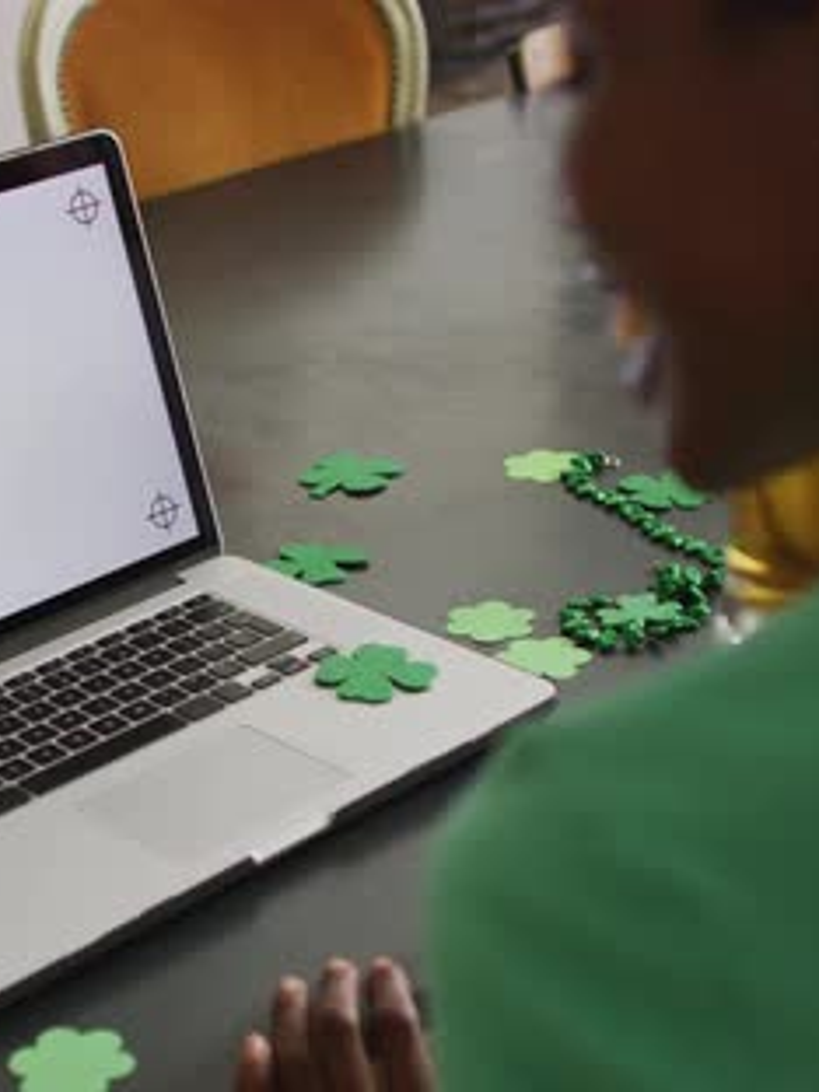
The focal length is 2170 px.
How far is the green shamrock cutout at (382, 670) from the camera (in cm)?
109.7
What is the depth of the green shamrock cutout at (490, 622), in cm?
116.9
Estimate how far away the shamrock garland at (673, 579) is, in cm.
118.1
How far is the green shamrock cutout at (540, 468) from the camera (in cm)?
134.5
